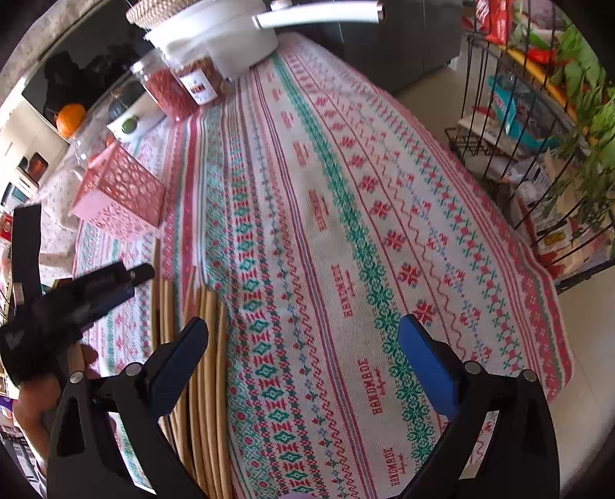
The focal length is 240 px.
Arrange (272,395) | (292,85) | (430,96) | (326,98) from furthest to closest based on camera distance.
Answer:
(430,96) → (292,85) → (326,98) → (272,395)

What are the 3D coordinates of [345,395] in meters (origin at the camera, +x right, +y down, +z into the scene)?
(0.028, 0.094, 0.136)

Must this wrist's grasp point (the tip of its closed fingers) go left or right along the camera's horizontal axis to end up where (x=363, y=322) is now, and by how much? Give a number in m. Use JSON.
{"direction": "right", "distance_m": 0.039}

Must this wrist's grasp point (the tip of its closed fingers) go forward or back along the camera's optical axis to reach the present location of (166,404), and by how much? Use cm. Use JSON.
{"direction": "back", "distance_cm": 6.7}

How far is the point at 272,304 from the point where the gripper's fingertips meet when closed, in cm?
5.2

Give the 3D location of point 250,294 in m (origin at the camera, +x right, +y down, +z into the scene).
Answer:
(-0.042, 0.033, 0.185)

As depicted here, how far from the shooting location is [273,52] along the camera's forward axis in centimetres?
35.0

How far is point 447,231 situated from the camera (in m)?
0.155

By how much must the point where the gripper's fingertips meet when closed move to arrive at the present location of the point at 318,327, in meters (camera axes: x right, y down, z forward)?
(0.009, 0.015, 0.031)

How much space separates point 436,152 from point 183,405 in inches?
12.73

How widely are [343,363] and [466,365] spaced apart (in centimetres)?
9.3

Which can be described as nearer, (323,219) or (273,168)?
(323,219)

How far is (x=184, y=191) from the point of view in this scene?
0.839 ft

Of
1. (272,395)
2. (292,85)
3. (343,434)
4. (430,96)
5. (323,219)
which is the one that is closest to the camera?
(343,434)

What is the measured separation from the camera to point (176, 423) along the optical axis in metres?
0.151

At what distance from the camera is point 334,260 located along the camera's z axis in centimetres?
17.6

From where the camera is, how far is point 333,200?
0.642 feet

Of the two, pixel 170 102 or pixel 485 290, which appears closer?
pixel 485 290

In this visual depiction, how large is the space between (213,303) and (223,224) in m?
0.078

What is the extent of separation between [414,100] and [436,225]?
74.7 cm

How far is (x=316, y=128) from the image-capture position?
23.4cm

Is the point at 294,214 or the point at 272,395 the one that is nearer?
the point at 272,395

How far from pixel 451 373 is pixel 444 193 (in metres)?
0.152

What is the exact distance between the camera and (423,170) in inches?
7.02

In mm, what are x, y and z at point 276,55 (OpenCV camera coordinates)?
(-53, -390, 341)

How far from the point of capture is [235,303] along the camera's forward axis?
18.4 cm

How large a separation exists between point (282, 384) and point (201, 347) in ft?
0.260
